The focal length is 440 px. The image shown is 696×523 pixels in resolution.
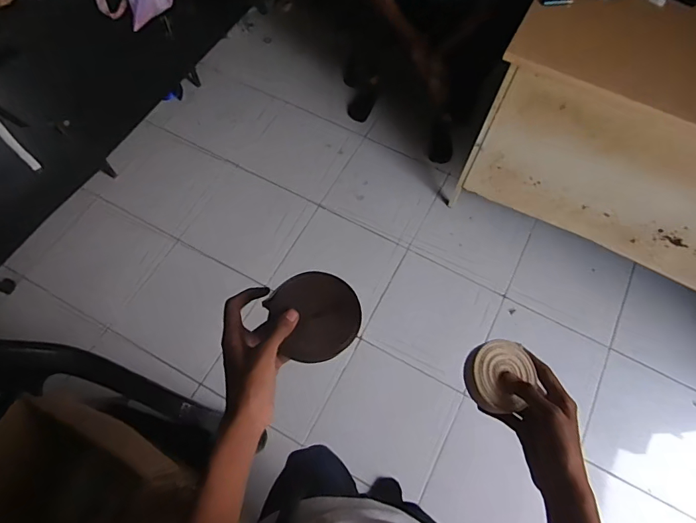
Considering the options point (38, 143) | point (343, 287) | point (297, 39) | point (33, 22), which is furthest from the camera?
point (297, 39)

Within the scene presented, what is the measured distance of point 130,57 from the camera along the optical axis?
1547 millimetres

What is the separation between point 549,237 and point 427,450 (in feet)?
2.945

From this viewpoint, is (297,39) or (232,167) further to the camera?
(297,39)

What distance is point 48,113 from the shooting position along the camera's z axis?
4.504 feet

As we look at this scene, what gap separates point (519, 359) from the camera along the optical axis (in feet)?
1.655

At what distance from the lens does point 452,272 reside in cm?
166.7

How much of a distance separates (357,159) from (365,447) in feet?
3.583

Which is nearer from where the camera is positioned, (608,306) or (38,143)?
(38,143)

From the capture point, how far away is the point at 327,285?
482mm

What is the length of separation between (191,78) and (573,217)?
5.402 feet

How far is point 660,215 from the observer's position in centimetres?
132.8

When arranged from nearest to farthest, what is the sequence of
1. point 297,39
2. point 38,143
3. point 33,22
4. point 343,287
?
1. point 343,287
2. point 33,22
3. point 38,143
4. point 297,39

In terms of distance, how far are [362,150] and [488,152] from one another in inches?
22.67

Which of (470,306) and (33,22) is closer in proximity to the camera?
(33,22)

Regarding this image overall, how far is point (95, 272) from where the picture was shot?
1.673m

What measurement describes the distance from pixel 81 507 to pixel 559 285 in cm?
162.8

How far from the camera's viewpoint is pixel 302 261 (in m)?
1.690

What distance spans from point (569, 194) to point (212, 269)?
128.8 cm

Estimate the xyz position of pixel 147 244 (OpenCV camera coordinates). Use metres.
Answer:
(-0.777, -0.065, 1.703)

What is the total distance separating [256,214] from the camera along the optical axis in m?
1.756

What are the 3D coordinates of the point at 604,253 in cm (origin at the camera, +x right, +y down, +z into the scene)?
(94.0, -3.0, 161.3)

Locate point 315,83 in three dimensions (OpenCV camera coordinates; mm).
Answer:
(-150, -826, 2047)
